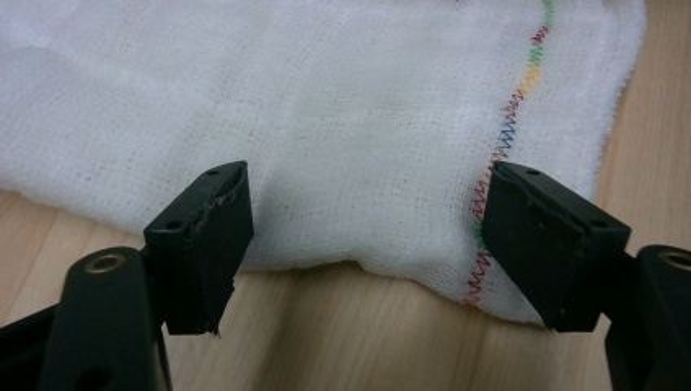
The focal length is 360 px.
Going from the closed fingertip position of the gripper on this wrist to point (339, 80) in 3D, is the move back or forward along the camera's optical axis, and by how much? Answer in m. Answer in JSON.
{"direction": "forward", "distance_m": 0.021}

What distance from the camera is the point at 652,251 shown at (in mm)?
63

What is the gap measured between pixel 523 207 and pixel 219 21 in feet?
0.415

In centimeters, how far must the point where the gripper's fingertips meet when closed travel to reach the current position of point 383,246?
2.1

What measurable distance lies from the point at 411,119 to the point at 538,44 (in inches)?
2.31

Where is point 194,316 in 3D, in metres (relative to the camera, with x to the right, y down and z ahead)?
(-0.030, 0.024, 0.070)

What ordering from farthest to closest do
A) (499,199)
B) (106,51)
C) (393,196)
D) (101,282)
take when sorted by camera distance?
1. (106,51)
2. (393,196)
3. (499,199)
4. (101,282)

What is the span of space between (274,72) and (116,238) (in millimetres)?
77

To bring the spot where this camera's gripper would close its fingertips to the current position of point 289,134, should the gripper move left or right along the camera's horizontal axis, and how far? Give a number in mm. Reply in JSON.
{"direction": "left", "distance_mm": 24}

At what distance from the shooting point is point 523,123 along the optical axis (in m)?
0.119

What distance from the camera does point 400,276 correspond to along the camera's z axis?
0.104 meters

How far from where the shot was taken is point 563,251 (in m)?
0.068

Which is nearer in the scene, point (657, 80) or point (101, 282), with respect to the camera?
point (101, 282)

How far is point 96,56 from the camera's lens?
0.131m

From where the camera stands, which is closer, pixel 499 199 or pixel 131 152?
pixel 499 199

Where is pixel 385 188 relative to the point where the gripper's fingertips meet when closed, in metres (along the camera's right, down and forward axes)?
(0.008, 0.002, 0.004)

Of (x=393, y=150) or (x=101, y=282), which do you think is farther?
(x=393, y=150)

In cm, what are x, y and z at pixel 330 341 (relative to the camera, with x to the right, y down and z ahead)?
(-0.4, 4.1, 9.9)

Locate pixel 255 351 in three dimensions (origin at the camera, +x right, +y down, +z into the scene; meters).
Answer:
(-0.025, 0.043, 0.098)

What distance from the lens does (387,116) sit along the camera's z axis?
123 millimetres

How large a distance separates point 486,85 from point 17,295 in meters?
0.163

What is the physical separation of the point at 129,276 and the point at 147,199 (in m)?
0.052

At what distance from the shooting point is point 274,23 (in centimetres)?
13.8

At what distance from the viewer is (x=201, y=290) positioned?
0.226 ft

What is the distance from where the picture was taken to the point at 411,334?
0.099m

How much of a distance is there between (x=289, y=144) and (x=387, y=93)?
1.56 inches

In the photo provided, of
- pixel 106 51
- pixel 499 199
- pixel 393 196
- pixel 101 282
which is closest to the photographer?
pixel 101 282
